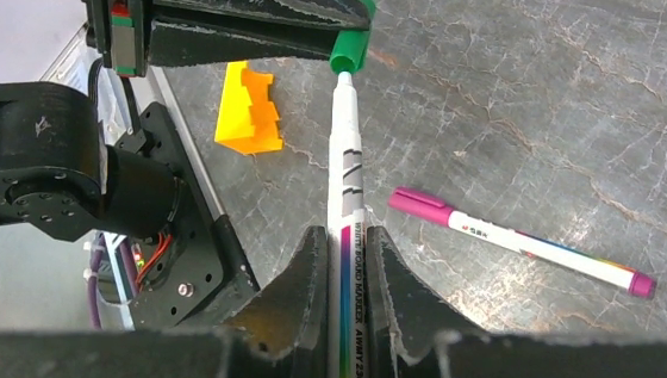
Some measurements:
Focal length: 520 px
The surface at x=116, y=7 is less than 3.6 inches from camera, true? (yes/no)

no

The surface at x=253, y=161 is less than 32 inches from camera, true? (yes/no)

yes

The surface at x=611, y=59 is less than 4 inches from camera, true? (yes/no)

no

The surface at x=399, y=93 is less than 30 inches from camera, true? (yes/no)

yes

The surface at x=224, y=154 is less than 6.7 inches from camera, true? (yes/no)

no

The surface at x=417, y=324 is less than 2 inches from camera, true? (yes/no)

no

